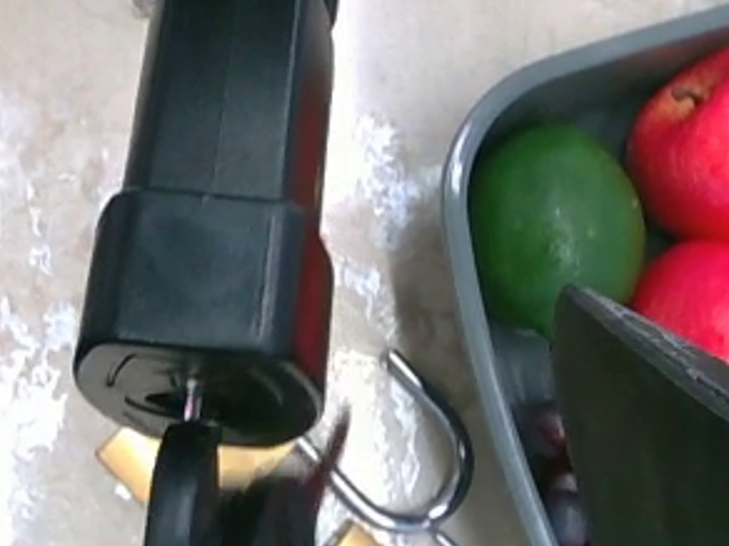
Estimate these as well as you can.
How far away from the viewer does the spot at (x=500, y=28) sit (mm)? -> 427 mm
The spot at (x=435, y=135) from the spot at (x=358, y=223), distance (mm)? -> 51 mm
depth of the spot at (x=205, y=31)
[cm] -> 10.8 cm
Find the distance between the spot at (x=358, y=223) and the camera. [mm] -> 402 mm
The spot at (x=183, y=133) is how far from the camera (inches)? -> 4.1 in
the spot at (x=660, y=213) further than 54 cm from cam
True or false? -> False
